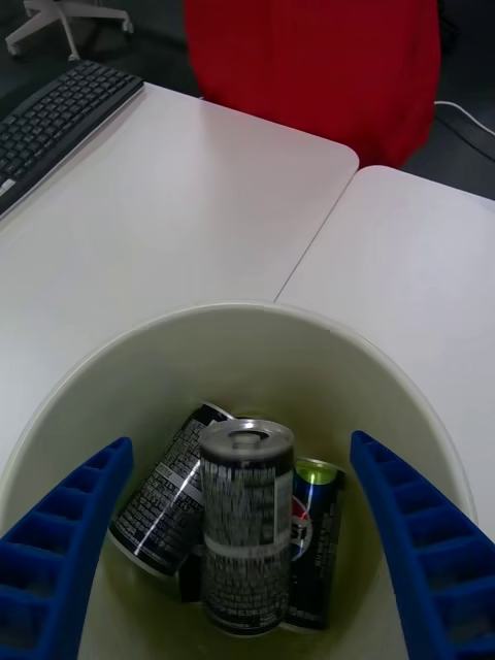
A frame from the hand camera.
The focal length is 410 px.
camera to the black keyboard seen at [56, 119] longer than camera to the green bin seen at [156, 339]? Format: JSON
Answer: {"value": true}
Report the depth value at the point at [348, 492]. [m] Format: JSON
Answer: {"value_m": 0.289}
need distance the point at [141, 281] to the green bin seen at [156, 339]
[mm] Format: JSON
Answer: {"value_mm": 311}
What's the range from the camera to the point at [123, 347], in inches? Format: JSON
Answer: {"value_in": 8.7}
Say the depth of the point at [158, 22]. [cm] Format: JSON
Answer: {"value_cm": 253.9}
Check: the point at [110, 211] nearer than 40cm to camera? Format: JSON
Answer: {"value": false}
